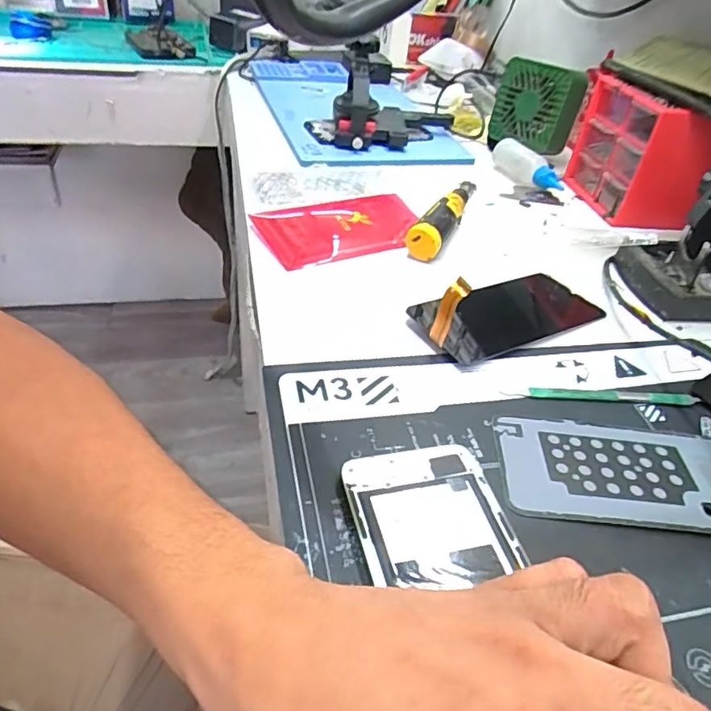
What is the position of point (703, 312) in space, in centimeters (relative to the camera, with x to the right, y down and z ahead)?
(28.2, -3.5, 44.5)

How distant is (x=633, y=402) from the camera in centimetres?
36.3

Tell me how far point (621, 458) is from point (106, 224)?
1.411 meters

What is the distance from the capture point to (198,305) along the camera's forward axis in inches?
62.95

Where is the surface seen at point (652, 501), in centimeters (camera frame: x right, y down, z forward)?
(16.3, 8.0, 30.0)

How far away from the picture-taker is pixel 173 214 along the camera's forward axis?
142.9 centimetres

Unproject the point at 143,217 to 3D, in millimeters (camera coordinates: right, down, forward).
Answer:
(-544, -356, 1411)

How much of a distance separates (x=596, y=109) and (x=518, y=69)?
0.375 feet

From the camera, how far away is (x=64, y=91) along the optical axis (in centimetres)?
81.1

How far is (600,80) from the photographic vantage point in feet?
1.950

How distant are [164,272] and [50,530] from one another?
140.0 centimetres

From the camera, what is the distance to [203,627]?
0.600 feet

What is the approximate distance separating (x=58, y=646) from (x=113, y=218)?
122.4cm

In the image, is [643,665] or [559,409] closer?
[643,665]

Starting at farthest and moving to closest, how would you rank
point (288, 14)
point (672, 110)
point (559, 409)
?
1. point (672, 110)
2. point (559, 409)
3. point (288, 14)

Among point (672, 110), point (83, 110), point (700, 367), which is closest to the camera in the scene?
point (700, 367)

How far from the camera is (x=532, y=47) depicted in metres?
0.844

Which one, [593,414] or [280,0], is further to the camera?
[593,414]

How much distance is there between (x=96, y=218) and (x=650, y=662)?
4.946ft

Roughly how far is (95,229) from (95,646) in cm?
125.1

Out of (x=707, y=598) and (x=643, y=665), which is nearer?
(x=643, y=665)

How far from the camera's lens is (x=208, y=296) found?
62.77 inches

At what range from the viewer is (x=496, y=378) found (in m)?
0.369
